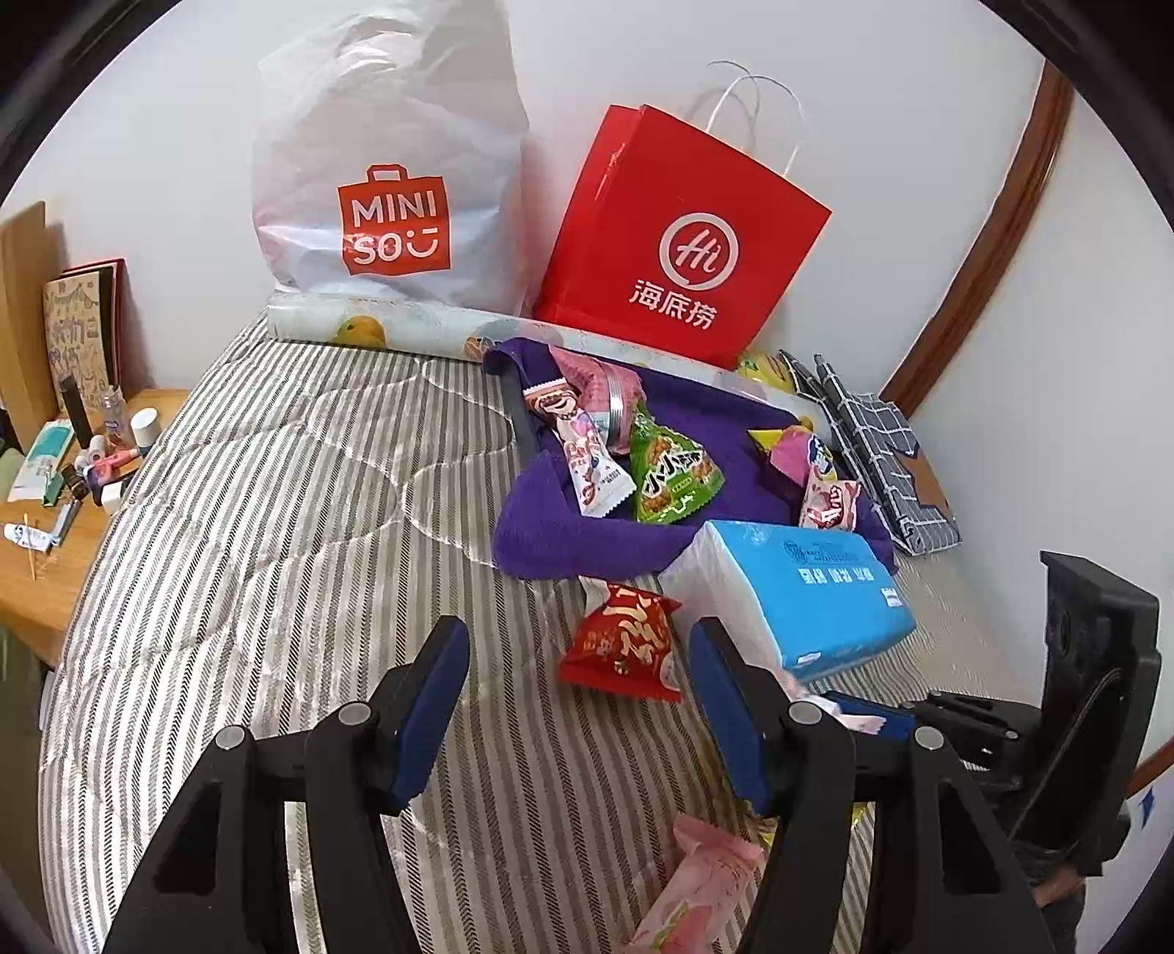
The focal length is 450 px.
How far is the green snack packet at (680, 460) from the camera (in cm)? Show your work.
Actual size ≈ 5.2 cm
Opposite edges: (631, 465), (711, 458)
Apparent size = √((711 - 631)² + (465 - 458)²) = 80 px
Depth = focal length · actual size / apparent size = 450 · 5.2 / 80 = 29.2 cm
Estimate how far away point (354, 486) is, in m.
0.23
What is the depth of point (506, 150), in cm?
26.1
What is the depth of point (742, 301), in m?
0.43
